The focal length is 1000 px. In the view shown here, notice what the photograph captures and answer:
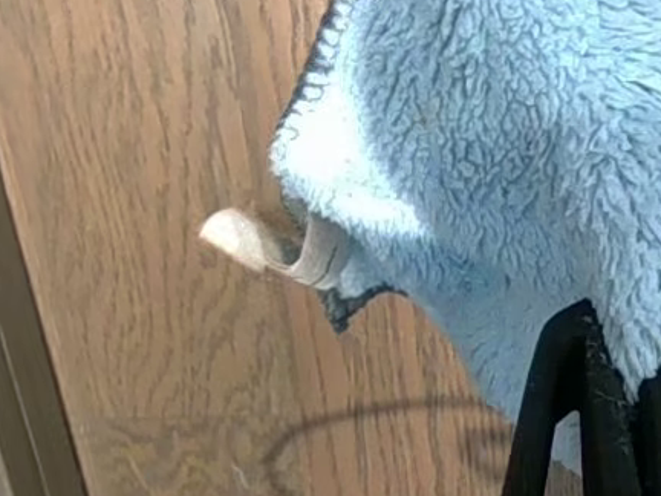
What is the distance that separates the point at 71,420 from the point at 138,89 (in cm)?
18.2

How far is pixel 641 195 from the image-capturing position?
4.53 inches

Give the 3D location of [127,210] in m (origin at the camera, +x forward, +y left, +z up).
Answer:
(0.504, 0.092, 0.015)

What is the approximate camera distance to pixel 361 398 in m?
0.52

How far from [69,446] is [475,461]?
0.21 m

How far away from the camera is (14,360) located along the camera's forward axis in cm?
51.0

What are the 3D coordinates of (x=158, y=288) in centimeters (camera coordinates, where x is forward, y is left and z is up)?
(51.5, 8.1, -2.2)

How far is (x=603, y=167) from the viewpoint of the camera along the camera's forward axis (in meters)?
0.12

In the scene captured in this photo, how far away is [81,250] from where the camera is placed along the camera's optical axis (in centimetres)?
51.6

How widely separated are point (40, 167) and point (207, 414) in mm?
143

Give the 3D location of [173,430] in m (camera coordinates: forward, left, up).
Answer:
(0.542, 0.081, -0.097)

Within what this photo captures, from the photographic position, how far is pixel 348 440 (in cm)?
52.5

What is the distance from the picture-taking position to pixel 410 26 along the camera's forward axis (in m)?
0.14

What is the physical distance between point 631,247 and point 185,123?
0.39 meters

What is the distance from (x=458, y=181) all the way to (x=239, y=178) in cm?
35.4

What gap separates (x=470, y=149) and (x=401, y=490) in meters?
0.42

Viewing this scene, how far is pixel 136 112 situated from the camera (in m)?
0.49

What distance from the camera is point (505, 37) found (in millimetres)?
125
